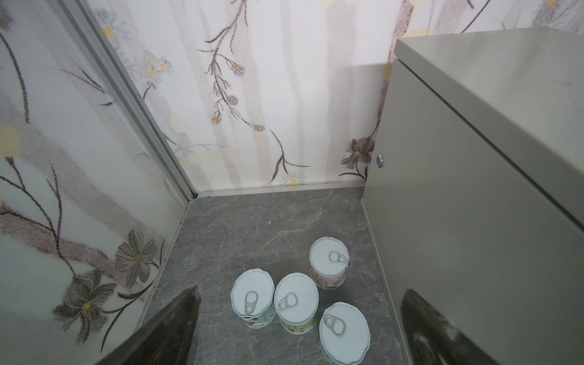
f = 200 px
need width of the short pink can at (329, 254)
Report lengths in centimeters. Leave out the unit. 7.1
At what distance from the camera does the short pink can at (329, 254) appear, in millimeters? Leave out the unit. 386
